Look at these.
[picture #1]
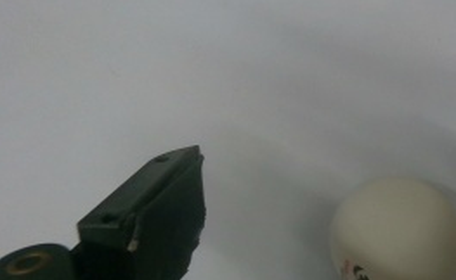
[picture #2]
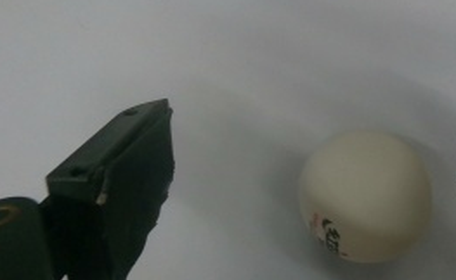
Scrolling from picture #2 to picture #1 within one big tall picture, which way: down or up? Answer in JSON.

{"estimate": "up"}

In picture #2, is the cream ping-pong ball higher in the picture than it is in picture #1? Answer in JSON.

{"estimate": "yes"}

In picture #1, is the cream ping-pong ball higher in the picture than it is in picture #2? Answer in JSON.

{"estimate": "no"}

